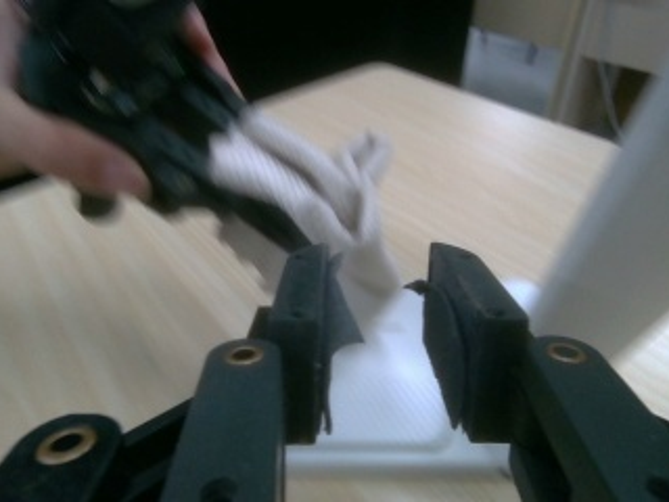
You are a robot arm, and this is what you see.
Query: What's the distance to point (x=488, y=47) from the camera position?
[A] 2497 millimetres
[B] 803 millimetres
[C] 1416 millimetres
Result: [A]
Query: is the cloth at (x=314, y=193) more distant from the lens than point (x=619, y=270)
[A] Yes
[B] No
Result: [A]
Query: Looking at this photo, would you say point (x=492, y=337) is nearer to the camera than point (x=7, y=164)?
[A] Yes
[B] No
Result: [A]
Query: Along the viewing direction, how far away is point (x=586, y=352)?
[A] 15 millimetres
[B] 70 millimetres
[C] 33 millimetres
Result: [B]
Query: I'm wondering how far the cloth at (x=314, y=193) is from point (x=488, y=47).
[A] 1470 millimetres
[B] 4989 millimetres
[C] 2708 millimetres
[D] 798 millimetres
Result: [C]
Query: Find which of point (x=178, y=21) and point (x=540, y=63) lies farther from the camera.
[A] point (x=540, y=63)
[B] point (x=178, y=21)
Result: [A]
